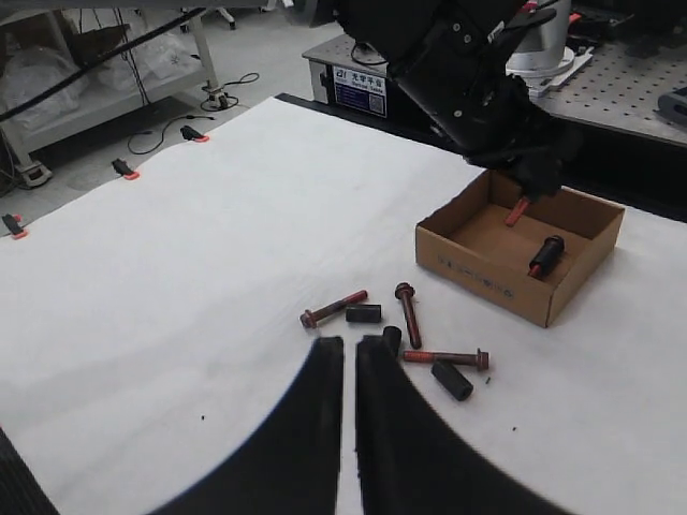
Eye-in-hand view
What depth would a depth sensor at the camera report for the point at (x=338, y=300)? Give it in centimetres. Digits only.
52.7

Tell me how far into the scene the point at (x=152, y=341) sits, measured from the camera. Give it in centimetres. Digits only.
52.0

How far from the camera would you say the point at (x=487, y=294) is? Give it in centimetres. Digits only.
50.7

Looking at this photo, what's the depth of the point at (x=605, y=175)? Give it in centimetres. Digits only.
67.8

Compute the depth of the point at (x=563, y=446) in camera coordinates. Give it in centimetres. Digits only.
39.1

